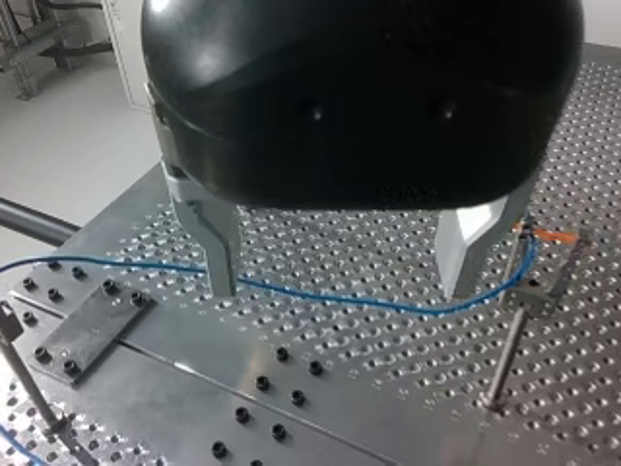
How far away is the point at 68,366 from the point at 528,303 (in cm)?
33.9

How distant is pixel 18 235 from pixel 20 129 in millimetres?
537

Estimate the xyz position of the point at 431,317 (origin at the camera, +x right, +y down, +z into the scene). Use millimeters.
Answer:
(101, 71, 495)

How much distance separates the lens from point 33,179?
5.967 ft

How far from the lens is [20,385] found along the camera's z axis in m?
0.452

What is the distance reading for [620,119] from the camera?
0.718 m

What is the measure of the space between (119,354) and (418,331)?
0.244m

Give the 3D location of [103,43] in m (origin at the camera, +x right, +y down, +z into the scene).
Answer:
(-0.796, -0.728, 2.277)

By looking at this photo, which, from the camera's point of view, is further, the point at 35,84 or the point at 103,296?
the point at 35,84

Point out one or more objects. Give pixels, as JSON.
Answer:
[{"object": "blue cable", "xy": [103, 261]}]

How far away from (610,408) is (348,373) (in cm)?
18.8

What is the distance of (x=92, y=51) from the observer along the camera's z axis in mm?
2278

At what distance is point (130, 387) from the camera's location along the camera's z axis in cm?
44.7

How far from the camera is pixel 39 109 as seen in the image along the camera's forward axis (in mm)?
2128

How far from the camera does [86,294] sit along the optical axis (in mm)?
520

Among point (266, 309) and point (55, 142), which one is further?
point (55, 142)

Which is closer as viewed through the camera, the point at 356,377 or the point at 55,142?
the point at 356,377

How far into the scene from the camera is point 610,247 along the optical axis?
0.554 m
